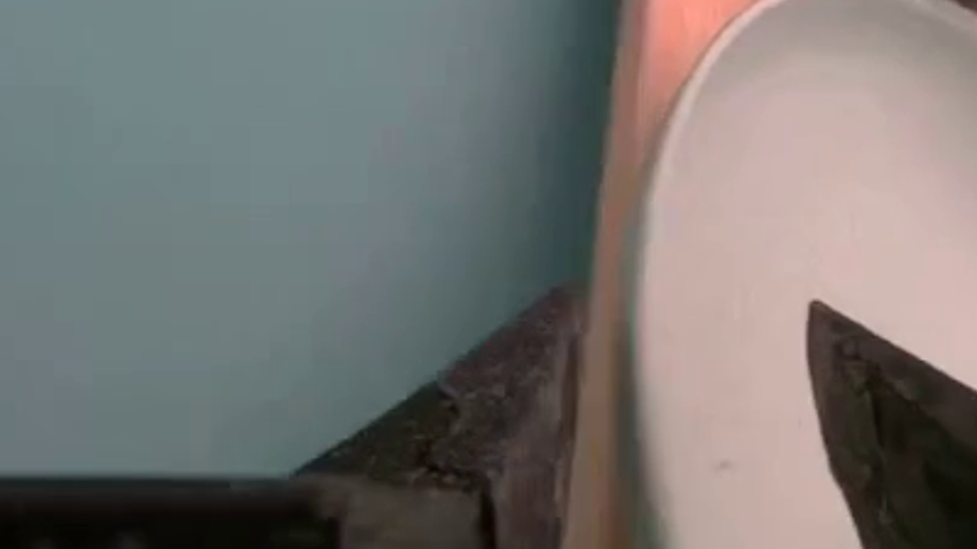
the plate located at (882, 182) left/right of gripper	right
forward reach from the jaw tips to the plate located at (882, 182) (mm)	84
